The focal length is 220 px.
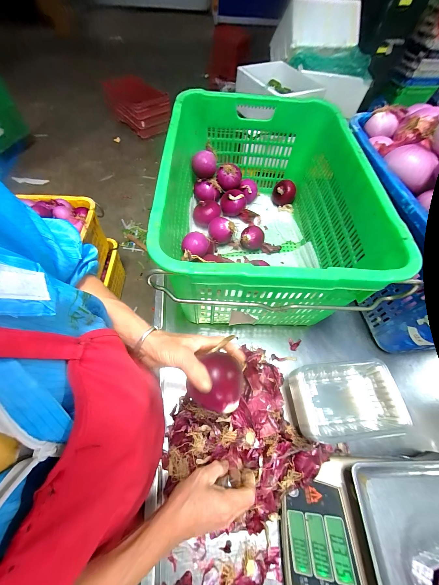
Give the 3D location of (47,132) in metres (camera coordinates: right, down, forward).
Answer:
(-1.556, -1.445, 1.983)

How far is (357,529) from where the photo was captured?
328 millimetres

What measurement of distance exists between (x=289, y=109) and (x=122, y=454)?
0.798m

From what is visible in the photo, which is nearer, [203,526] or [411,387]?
[203,526]

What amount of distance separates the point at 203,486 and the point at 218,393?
130 millimetres

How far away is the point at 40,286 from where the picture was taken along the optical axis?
17.2 centimetres

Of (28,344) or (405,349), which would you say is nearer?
(28,344)

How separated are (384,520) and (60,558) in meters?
0.413

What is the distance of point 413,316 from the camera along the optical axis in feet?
1.440

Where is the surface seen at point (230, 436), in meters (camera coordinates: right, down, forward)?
(0.019, 0.257, 0.392)

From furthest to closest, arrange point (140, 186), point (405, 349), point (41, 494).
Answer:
point (140, 186) > point (405, 349) > point (41, 494)

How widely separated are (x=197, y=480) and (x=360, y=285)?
0.355 meters

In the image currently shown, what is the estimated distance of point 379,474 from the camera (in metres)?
0.345

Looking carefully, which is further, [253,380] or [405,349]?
[405,349]

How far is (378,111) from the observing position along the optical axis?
1.706 ft

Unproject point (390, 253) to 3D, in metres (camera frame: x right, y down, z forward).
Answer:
(0.292, -0.066, 0.374)

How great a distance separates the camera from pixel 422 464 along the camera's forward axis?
34.6 centimetres

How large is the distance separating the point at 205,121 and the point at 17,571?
0.816 m

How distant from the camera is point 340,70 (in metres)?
1.490

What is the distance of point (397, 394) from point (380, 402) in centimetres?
4.4

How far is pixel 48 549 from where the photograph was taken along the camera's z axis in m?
0.158

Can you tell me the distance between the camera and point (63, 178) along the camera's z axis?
193.6cm

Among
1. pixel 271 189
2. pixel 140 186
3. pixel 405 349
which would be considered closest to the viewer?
pixel 405 349
